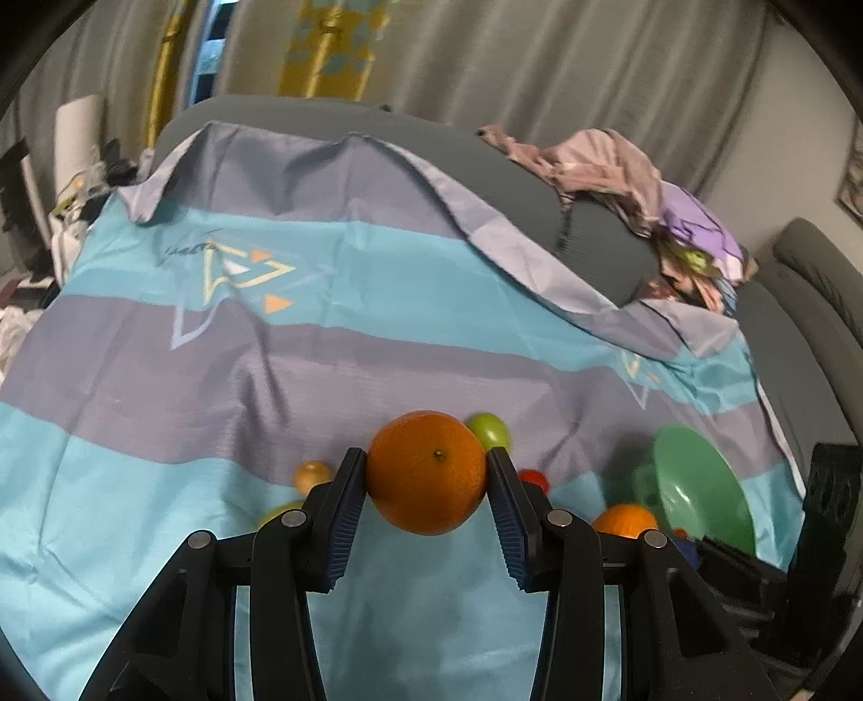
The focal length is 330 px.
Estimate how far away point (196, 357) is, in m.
0.242
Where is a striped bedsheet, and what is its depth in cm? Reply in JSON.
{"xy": [161, 485], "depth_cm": 16.4}
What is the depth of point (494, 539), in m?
0.227
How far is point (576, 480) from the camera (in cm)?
25.7
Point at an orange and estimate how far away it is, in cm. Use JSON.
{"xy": [425, 472], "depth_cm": 9.9}
